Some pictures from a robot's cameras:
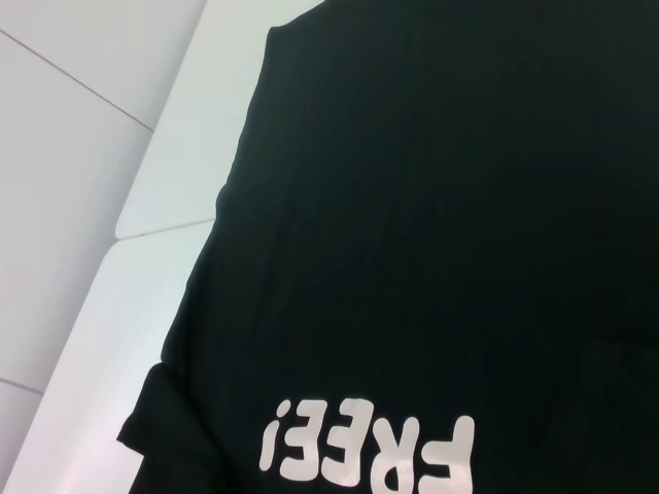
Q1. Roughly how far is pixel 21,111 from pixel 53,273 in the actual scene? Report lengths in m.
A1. 0.212 m.

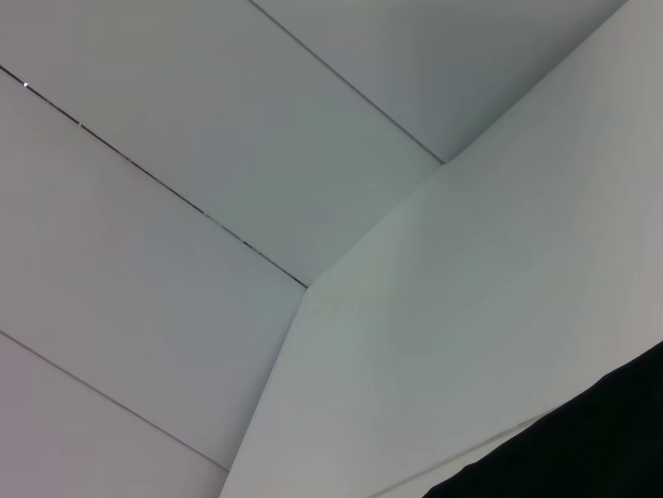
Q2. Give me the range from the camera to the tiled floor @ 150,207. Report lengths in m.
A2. 1.125 m.

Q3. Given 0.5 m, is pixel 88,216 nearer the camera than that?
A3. No.

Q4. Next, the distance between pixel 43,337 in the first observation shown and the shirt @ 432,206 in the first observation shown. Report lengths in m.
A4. 0.600 m.

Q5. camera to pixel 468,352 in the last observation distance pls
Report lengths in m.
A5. 0.586 m.

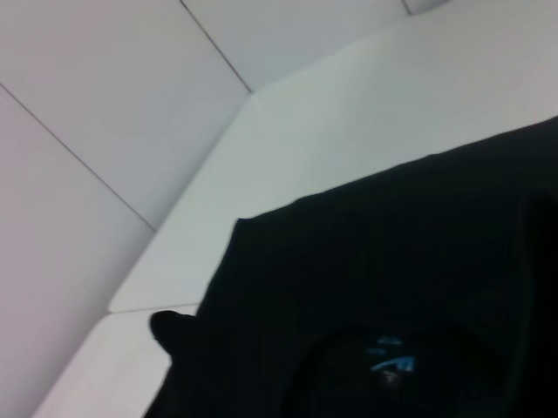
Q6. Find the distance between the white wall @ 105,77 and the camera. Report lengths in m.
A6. 0.942 m.

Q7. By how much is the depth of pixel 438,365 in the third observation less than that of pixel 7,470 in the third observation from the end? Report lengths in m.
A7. 0.398 m.

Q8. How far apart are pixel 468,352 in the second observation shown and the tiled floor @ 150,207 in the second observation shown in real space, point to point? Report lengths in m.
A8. 0.717 m.

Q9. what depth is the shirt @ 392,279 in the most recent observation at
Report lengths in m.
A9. 0.452 m.

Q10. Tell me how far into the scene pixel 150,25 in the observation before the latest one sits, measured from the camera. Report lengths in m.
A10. 0.962 m.

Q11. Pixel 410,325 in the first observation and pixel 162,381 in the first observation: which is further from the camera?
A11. Pixel 162,381 in the first observation.

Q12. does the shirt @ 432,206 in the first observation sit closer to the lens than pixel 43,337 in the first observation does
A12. Yes.

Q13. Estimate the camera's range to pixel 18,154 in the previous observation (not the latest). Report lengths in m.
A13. 1.032 m.

